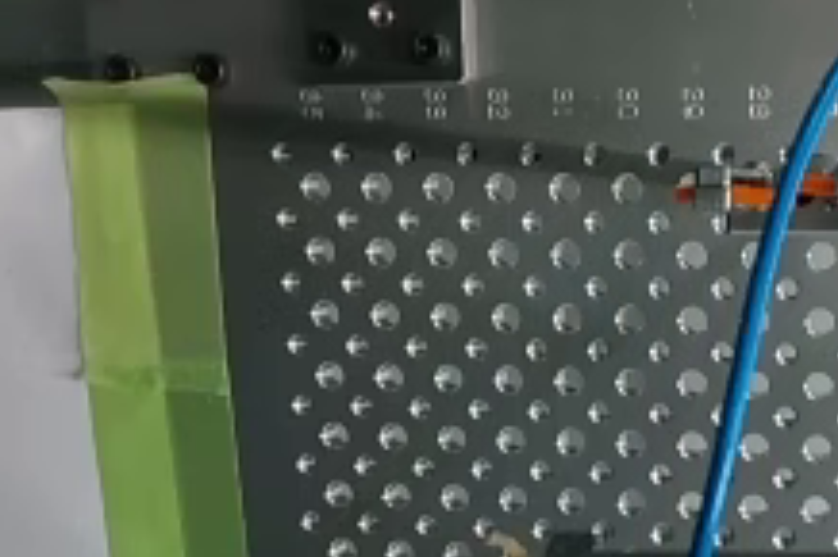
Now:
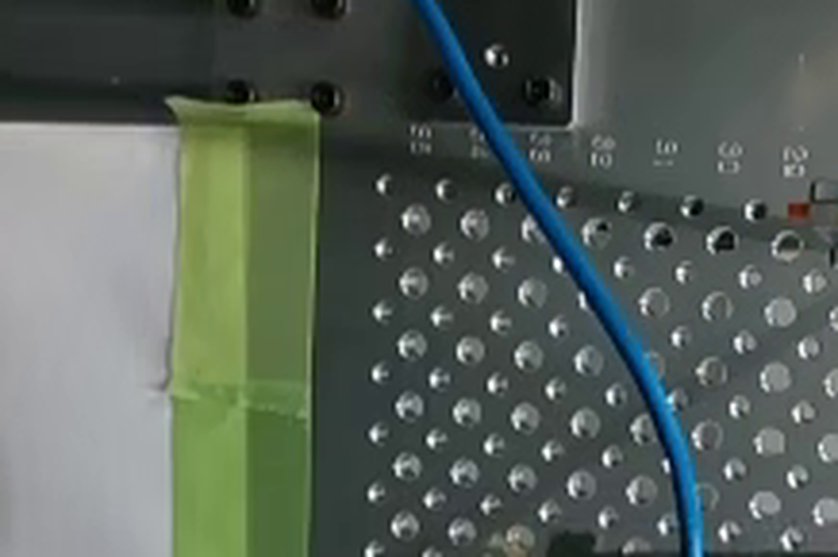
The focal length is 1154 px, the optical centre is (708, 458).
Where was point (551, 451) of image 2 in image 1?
[477, 409]
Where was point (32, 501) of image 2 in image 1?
out of view
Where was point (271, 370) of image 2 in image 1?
[185, 349]
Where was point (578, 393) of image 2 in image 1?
[499, 350]
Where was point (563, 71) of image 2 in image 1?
[450, 25]
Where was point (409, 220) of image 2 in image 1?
[308, 188]
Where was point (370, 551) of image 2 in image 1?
[307, 520]
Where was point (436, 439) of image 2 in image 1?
[360, 406]
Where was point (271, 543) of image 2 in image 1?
[206, 521]
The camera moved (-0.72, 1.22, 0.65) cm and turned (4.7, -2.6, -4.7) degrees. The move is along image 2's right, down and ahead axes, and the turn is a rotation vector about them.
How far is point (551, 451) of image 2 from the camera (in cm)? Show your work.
In image 1: (477, 409)
Lens distortion: small
Without the rotation = (477, 409) rotated by (-4.7, 2.6, 4.7) degrees = (532, 487)
Parallax in y = 487 - 451 = 36 px
Pixels from centre = 487 - 458 = 29 px
Depth = (focal length * move down - pixels from centre * move ahead) / parallax = (1154 * 1.22 - 29 * 0.65) / 36 = (1407.88 - 18.85) / 36 = 1389.03 / 36 = 38.6 cm
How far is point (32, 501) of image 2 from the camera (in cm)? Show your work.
In image 1: out of view, so can't triangulate
Estimated depth ~ 41.1 cm
